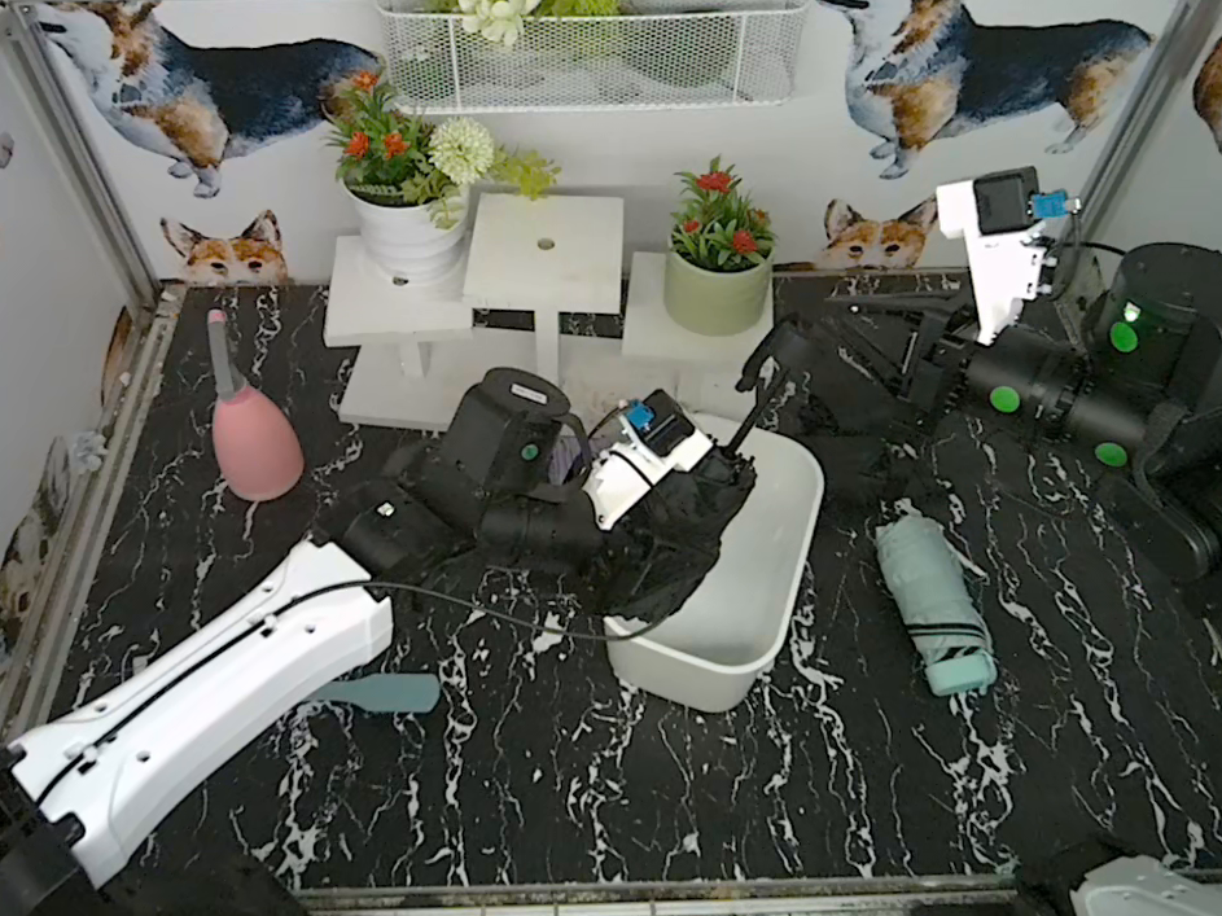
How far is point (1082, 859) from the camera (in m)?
0.677
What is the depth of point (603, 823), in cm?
82.5
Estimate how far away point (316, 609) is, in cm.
50.2
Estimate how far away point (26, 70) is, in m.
0.991
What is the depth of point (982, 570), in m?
0.982
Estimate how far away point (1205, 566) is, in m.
0.448
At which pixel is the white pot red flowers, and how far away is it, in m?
(404, 191), 0.903 m
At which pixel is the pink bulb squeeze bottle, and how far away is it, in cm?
(259, 455), 99.8 cm
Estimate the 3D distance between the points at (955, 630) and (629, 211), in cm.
50.8
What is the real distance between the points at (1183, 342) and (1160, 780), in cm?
59.0
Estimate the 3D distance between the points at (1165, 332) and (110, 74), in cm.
101.3
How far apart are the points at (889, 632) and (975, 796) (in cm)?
15.5
